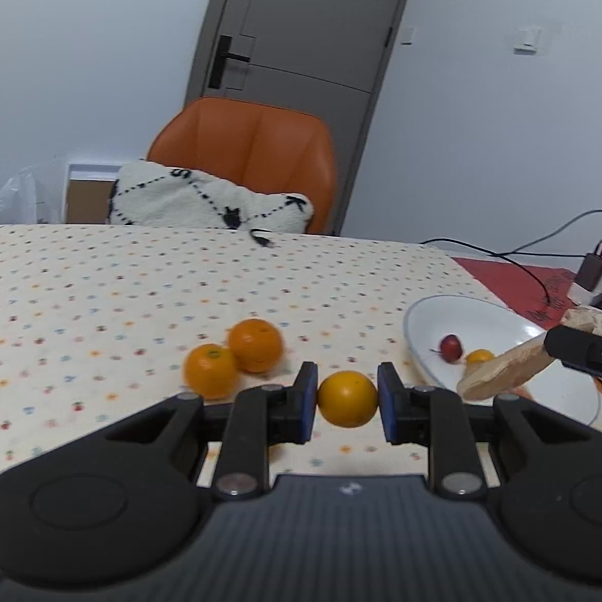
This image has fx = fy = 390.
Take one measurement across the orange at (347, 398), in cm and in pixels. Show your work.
Real size ≈ 2.2 cm
Endpoints: (347, 370), (347, 428)
Size in pixels = 428 − 370 = 58 px
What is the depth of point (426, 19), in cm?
141.5
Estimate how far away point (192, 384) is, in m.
0.236
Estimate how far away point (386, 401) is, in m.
0.116
